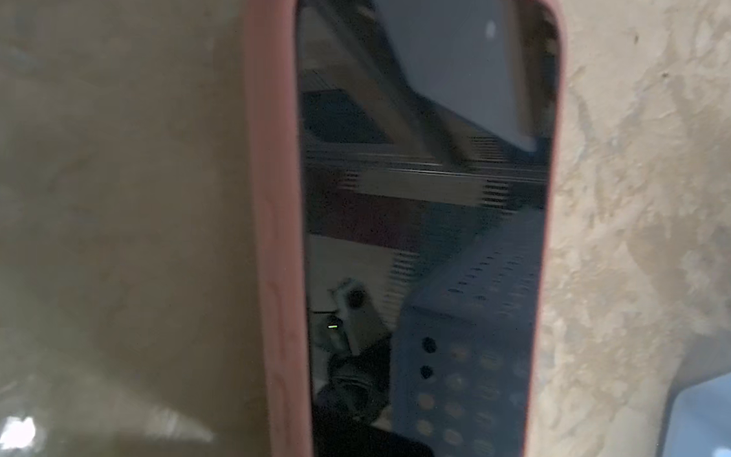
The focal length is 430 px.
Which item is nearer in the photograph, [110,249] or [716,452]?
[110,249]

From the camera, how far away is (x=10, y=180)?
0.217 feet

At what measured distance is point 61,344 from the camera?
73 millimetres

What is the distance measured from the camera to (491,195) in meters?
0.087

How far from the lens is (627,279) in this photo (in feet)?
0.441

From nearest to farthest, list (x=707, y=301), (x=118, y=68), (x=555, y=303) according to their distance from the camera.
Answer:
(x=118, y=68)
(x=555, y=303)
(x=707, y=301)

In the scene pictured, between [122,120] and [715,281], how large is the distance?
0.189 metres

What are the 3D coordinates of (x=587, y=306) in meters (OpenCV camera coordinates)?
(0.067, 0.022, 0.129)

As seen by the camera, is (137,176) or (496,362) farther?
(496,362)

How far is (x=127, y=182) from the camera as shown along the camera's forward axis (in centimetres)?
7.2

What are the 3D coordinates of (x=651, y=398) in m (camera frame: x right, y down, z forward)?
(0.104, 0.058, 0.153)

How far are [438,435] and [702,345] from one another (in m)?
0.134

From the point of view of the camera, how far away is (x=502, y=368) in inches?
3.70

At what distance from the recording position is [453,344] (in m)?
0.087

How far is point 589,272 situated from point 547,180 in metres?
0.047

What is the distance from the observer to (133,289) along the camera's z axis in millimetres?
75

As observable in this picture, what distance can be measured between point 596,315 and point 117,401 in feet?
0.420

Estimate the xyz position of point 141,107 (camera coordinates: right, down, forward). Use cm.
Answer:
(-3.6, -1.8, 7.1)

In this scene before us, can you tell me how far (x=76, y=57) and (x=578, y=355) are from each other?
14.1cm

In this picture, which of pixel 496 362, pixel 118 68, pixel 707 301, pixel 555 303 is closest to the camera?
pixel 118 68

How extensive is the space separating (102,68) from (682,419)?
0.195 metres

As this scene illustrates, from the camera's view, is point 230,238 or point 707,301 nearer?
point 230,238

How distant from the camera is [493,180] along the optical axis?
0.087 meters
